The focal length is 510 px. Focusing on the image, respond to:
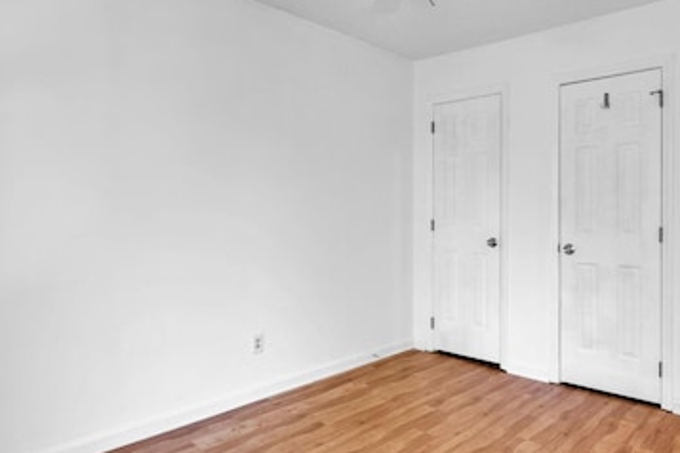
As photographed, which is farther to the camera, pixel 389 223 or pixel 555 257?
pixel 389 223

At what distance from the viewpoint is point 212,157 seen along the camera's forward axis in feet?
9.95

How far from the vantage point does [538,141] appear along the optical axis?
11.7 ft

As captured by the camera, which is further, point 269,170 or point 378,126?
point 378,126

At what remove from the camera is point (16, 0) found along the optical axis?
230cm

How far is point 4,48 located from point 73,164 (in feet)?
1.88

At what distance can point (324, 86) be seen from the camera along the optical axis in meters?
3.65

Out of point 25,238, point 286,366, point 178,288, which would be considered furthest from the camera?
point 286,366

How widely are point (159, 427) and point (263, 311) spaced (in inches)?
34.1

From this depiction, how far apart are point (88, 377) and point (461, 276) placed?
2729 mm

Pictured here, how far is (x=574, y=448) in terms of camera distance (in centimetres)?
263

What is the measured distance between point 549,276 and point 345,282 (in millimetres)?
1479

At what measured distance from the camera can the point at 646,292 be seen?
316cm

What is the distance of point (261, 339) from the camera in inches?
131

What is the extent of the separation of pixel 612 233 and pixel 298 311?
217 centimetres

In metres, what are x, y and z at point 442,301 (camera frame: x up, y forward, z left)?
(-0.62, 4.28, -0.88)

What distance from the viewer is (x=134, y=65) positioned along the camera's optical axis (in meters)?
2.68

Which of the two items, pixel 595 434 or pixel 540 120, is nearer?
pixel 595 434

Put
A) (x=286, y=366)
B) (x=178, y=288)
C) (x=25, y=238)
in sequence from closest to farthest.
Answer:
(x=25, y=238) < (x=178, y=288) < (x=286, y=366)

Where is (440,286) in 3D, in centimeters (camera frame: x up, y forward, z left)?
(-50, 429, -87)

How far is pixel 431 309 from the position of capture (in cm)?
434

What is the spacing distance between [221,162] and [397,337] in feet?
7.15

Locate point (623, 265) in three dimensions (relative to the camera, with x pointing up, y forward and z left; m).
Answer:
(-0.25, 3.24, -1.86)
